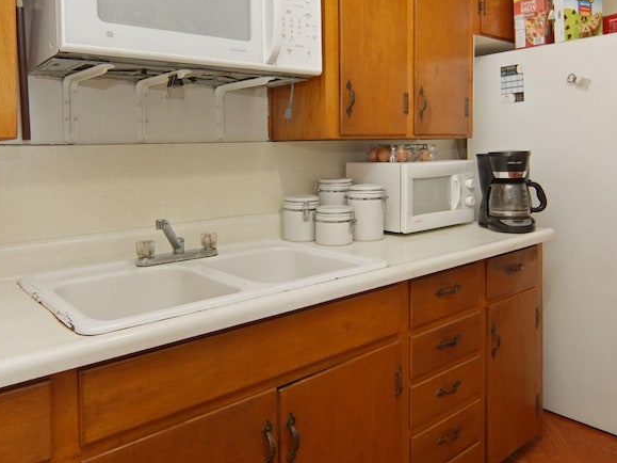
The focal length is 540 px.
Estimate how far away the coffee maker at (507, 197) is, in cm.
213.1
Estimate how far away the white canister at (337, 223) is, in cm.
190.8
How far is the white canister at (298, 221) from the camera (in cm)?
198.2
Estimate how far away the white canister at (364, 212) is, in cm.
199.6
